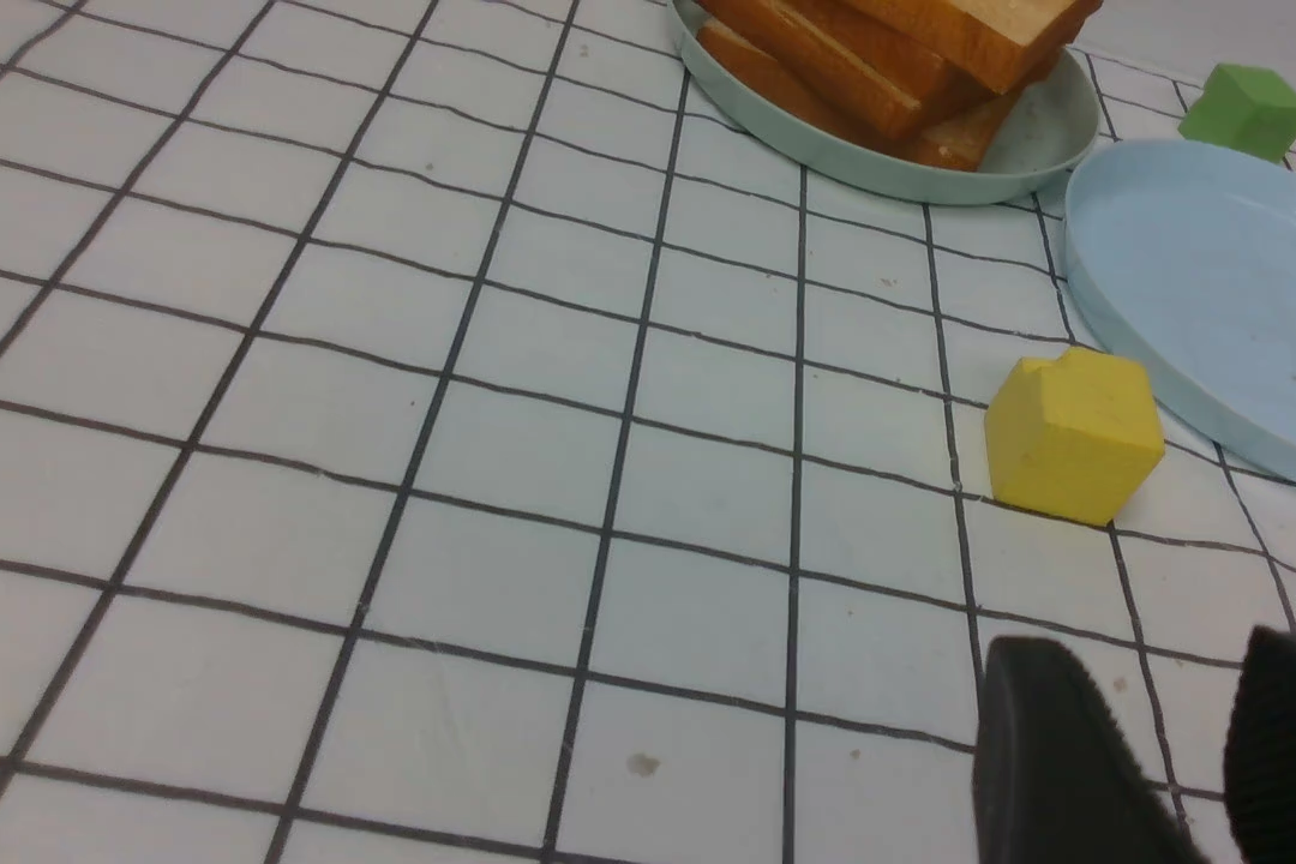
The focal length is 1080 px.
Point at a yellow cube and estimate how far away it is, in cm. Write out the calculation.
Pixel: (1073, 427)
Edges: (988, 411), (1161, 455)
Size in the image = √((1161 − 988)² + (455 − 411)²) = 179 px
Physical size ≈ 5.1 cm
Depth = focal length × physical size / size in the image = 1080 × 5.1 / 179 = 30.8 cm
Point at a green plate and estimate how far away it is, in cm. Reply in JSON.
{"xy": [1047, 136], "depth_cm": 45.4}
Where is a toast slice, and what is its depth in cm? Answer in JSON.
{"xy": [994, 37], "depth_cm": 34.8}
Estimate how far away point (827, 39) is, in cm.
39.1
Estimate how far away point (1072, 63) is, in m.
0.467
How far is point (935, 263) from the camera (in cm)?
37.9
